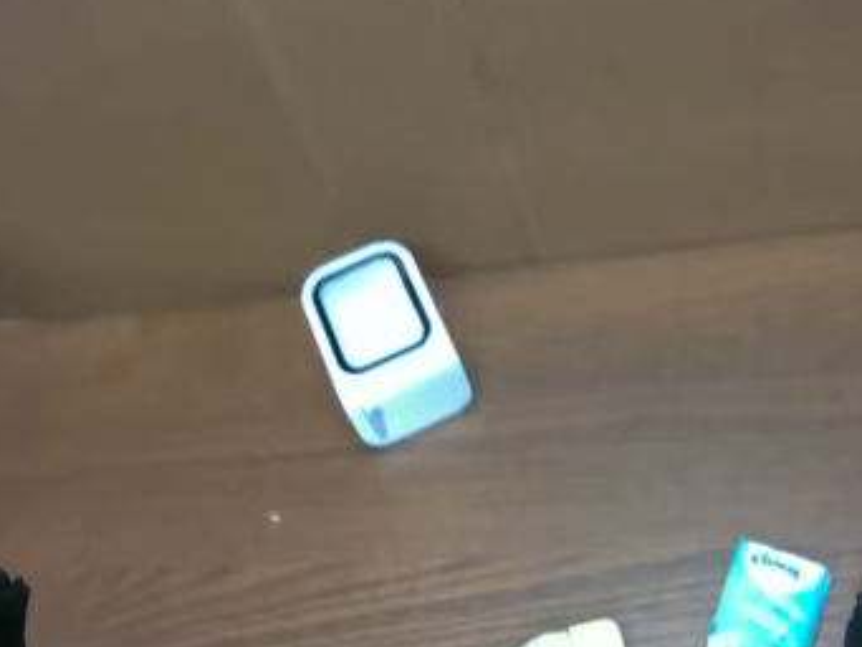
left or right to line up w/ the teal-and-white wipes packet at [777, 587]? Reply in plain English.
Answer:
To bring the tool in line with the teal-and-white wipes packet at [777, 587], nudge it right.
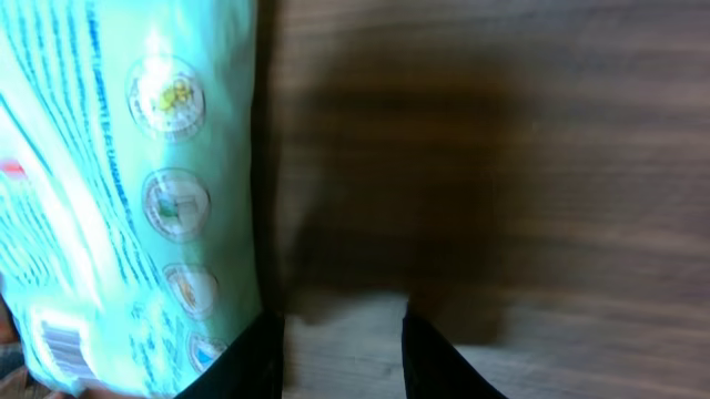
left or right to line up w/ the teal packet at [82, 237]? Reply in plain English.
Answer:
To bring the tool in line with the teal packet at [82, 237], nudge it left.
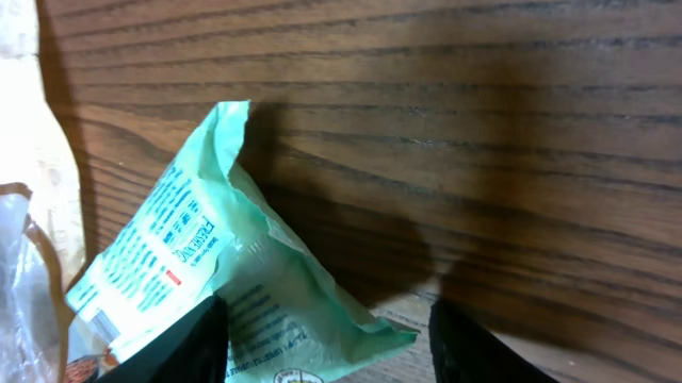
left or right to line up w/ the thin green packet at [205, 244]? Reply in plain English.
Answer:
To bring the tool in line with the thin green packet at [205, 244], nudge it left.
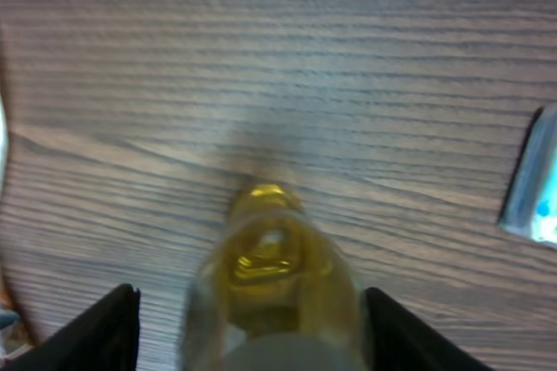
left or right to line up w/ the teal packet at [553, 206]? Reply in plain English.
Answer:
To bring the tool in line with the teal packet at [553, 206], nudge it right.
